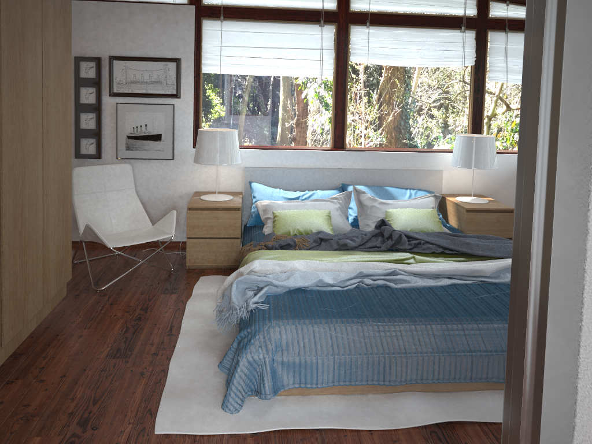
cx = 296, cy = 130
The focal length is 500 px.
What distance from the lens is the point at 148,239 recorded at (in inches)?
146

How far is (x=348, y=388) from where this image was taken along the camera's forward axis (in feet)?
7.71

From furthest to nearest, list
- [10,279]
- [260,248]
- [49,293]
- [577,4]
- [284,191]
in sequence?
1. [284,191]
2. [260,248]
3. [49,293]
4. [10,279]
5. [577,4]

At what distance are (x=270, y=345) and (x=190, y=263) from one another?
72.2 inches

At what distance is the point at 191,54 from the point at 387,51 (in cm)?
182

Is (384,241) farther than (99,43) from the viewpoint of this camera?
No

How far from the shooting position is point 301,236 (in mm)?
3690

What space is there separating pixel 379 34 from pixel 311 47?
2.16 feet

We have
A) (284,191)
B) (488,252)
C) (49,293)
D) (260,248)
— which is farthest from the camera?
(284,191)

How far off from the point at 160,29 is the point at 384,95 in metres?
2.17

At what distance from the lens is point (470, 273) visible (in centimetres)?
306

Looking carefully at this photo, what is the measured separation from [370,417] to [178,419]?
32.6 inches

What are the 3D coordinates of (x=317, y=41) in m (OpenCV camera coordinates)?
(0.20, -0.84, 4.74)

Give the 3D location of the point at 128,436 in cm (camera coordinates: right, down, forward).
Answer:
(-68, 124, 205)

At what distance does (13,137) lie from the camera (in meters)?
2.34

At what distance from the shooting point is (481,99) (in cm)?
494

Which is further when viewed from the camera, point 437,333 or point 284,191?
point 284,191

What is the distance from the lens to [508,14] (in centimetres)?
489

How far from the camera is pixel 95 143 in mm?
4477

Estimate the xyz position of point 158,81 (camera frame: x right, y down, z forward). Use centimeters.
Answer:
(-123, -44, 449)

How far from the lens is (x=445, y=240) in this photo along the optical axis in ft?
11.3

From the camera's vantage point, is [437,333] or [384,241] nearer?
[437,333]

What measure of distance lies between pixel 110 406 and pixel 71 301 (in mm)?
1292
